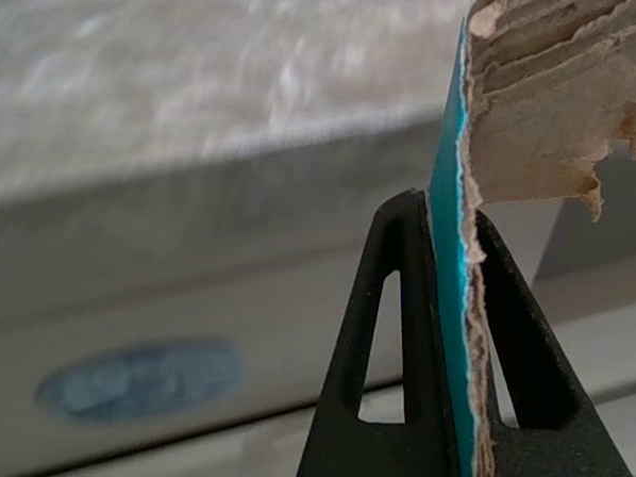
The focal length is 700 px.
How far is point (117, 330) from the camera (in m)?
0.323
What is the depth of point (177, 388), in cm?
39.6
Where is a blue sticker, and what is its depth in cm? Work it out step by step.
Location: (150, 380)
Opposite edges: (39, 405), (239, 361)
Size in pixels = sqrt((239 - 39)^2 + (405 - 361)^2) = 205 px
Physical size: about 10.6 cm
Distance = focal length * physical size / size in pixels = 700 * 10.6 / 205 = 36.2 cm
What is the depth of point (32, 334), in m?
0.305
